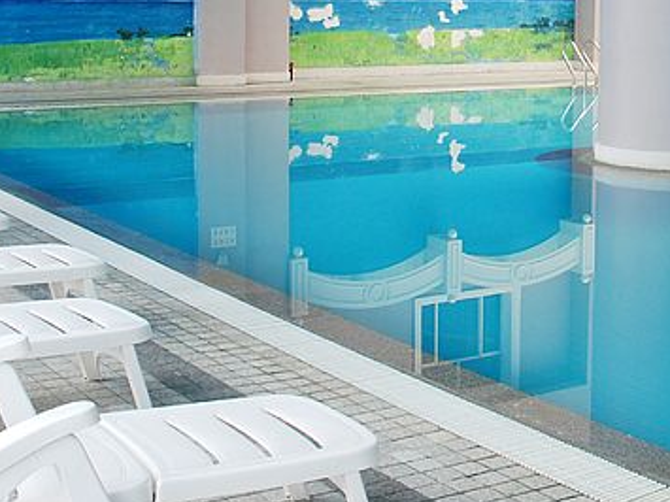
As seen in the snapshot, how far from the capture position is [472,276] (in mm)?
7909

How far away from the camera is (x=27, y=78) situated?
20377 mm

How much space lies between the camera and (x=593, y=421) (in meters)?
5.18

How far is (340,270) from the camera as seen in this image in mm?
8127

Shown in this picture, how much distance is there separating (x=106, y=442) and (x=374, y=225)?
6.00 meters

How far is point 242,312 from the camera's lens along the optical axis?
677 centimetres

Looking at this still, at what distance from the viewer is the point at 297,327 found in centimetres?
658

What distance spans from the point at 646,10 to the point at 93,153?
5.14 metres

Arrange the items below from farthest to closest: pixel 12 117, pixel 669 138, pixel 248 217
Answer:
1. pixel 12 117
2. pixel 669 138
3. pixel 248 217

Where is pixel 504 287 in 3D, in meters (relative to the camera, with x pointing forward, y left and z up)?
(7.62, -0.86, -0.19)

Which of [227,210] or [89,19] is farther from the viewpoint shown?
[89,19]

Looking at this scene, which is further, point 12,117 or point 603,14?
point 12,117

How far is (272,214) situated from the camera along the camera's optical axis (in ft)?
33.1

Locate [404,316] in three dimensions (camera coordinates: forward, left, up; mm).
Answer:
(7013, -325, -301)

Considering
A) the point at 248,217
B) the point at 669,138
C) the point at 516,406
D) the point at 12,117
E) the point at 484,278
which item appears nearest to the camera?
the point at 516,406

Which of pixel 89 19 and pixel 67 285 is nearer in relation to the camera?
pixel 67 285

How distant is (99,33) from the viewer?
2057 centimetres

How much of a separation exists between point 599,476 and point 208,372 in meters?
1.77

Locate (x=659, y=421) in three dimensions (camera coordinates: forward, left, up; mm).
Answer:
(5213, -1131, -597)

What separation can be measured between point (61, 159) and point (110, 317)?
8.48 meters

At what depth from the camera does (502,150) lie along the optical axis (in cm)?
1385

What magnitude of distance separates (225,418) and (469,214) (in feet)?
20.6

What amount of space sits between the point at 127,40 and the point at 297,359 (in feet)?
50.6
